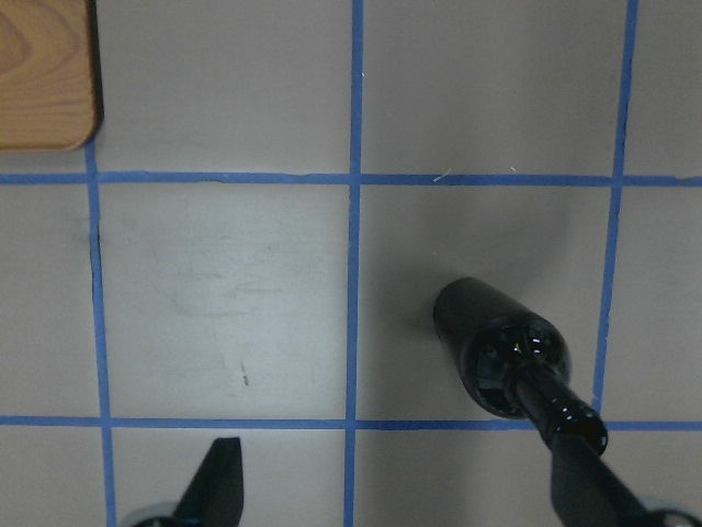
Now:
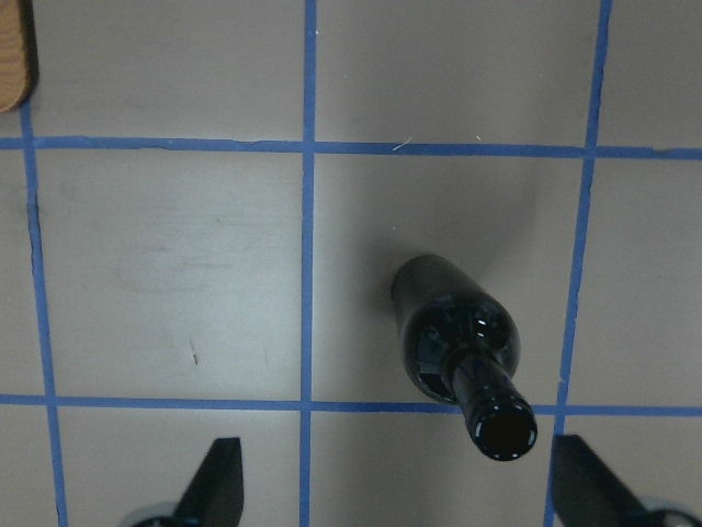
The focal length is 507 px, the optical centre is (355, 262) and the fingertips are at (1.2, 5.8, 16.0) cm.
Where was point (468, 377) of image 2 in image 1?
[537, 390]
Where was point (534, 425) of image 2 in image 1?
[603, 432]
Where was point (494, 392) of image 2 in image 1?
[563, 404]
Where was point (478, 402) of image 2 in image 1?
[552, 413]
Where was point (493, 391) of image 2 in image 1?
[561, 403]
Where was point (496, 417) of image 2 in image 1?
[570, 425]
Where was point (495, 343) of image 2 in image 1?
[551, 359]
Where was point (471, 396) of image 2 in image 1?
[543, 408]
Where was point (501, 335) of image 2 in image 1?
[556, 352]
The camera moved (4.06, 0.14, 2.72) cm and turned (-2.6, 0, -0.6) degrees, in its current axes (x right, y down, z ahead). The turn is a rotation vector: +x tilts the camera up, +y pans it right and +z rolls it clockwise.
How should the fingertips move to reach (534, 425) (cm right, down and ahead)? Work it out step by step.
Same point in image 1: (603, 432)
Lens distortion: small
Corrected for the turn = (603, 432) rotated by (2.6, 0, 0.6) degrees = (598, 409)
Disparity in x = 598 - 534 = 64 px
Pixels from centre = 598 - 355 = 243 px
Depth = (focal length · move right - pixels from centre · move ahead) / disparity = (507 · 4.06 - 243 · 2.72) / 64 = (2058.42 - 660.96) / 64 = 1397.46 / 64 = 21.8 cm
Right of the camera = (x - centre x) · depth / focal length = (534 - 355) · 21.8 / 507 = 7.7 cm
Down from the camera = (y - centre y) · depth / focal length = (425 - 262) · 21.8 / 507 = 7.0 cm
Offset = (right, down, depth) - fingertips = (7.7, 7.0, 21.8) - (1.2, 5.8, 16.0) = (6.5, 1.2, 5.8) cm
Between the fingers? no
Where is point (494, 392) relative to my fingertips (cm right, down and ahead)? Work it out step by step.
Same point in image 1: (563, 404)
Lens distortion: small
Corrected for the turn = (563, 404) rotated by (2.6, 0, 0.6) degrees = (559, 382)
Disparity in x = 559 - 494 = 65 px
Pixels from centre = 559 - 355 = 204 px
Depth = (focal length · move right - pixels from centre · move ahead) / disparity = (507 · 4.06 - 204 · 2.72) / 65 = (2058.42 - 554.88) / 65 = 1503.54 / 65 = 23.1 cm
Right of the camera = (x - centre x) · depth / focal length = (494 - 355) · 23.1 / 507 = 6.3 cm
Down from the camera = (y - centre y) · depth / focal length = (392 - 262) · 23.1 / 507 = 5.9 cm
Offset = (right, down, depth) - fingertips = (6.3, 5.9, 23.1) - (1.2, 5.8, 16.0) = (5.1, 0.1, 7.1) cm
Between the fingers? no
